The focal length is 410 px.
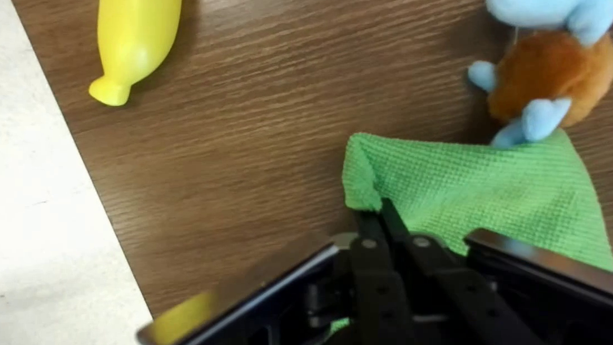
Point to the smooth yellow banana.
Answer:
(137, 31)

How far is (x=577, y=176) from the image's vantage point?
169 mm

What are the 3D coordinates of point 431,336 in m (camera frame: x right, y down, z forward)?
(0.028, 0.036, 0.089)

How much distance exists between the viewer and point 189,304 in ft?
0.323

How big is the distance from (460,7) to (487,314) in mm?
138

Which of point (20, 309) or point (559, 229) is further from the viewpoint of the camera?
point (20, 309)

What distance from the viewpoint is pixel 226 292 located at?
0.102 m

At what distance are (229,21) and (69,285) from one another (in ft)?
3.624

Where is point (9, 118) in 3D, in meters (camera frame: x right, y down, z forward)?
(-0.679, -0.122, 0.941)

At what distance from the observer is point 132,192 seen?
0.702ft

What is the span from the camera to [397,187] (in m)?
0.167

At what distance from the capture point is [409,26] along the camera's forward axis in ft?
0.594

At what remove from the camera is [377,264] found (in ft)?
0.372

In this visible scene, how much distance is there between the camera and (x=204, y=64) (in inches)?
7.57

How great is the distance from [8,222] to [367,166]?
1.152 meters

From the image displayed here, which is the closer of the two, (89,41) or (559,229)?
(559,229)

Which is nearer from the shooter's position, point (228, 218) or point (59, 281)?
point (228, 218)

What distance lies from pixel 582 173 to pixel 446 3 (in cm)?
9.2
